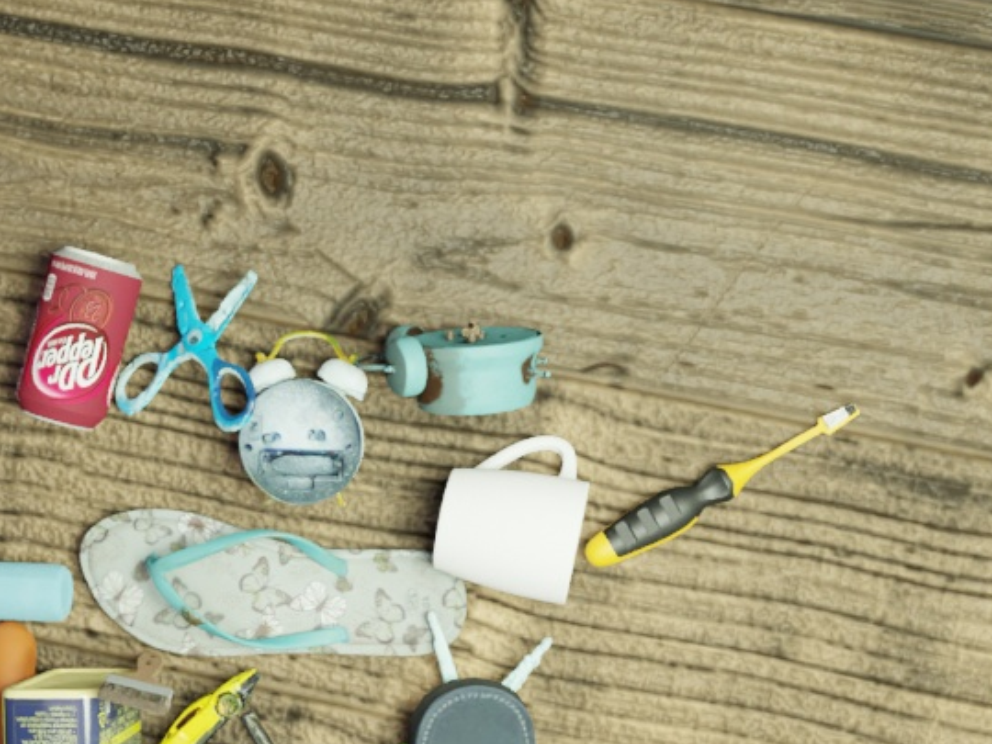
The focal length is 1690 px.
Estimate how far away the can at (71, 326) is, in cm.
113.3
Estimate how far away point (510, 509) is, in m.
1.06
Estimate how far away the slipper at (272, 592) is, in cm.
114.2
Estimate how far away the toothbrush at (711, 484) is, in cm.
110.1
